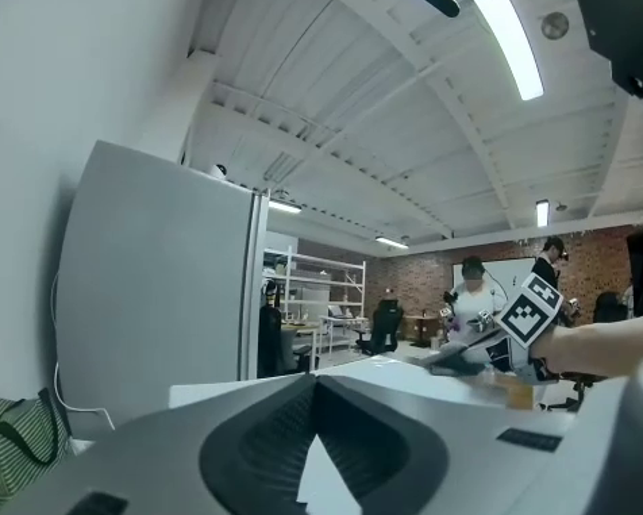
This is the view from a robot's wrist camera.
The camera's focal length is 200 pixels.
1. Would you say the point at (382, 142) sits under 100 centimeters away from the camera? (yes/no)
no
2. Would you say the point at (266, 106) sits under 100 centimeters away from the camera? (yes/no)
no
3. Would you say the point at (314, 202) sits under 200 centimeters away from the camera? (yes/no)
no
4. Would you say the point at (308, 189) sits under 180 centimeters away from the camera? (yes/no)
no
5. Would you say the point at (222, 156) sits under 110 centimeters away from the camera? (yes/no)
no
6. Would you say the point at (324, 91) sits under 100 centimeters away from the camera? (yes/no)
no
